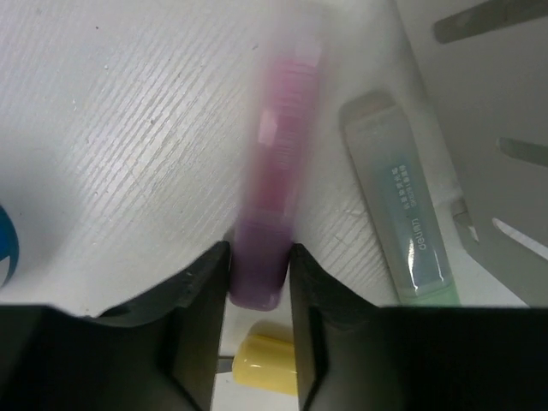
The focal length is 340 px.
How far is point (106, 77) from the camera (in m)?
0.126
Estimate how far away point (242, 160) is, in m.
0.136
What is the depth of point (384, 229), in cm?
13.7
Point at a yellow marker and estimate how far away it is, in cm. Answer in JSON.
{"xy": [263, 364], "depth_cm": 15.1}
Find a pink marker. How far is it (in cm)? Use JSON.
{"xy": [263, 230], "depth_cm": 13.8}
